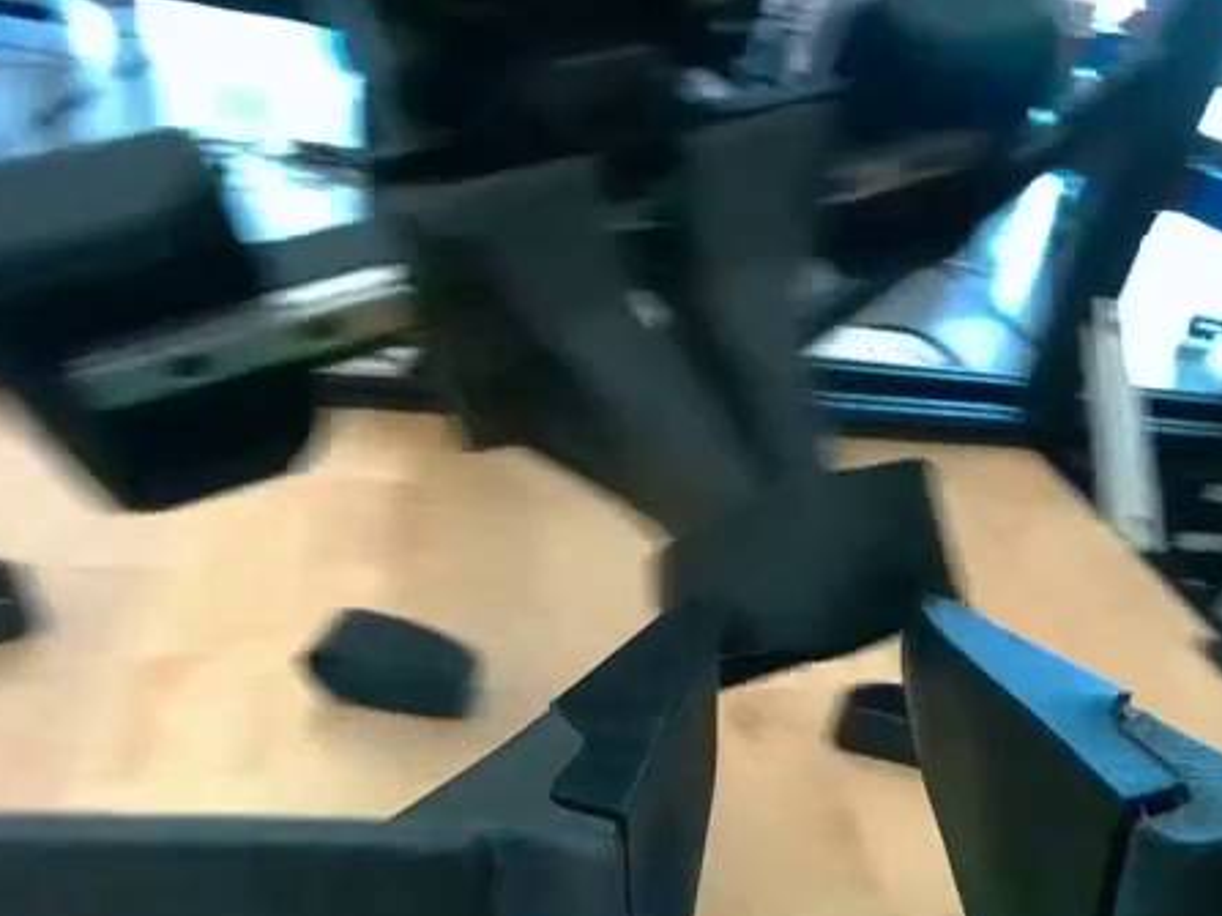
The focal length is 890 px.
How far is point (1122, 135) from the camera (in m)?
0.48
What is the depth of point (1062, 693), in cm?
7.8
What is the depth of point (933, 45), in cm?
15.4
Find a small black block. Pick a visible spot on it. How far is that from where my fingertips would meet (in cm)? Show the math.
Where the fingertips would meet: pixel (813, 650), depth ≈ 11.0 cm
Small black block: pixel (381, 663), depth ≈ 29.0 cm
Ahead = object depth - fingertip depth = 29.0 - 11.0 = 18.0 cm
Right of the fingertips ≈ -12.5 cm
Down from the fingertips ≈ 3.6 cm
Total distance = √(ahead² + right² + down²) = √(18.0² + (-12.5)² + 3.6²) = 22.2 cm
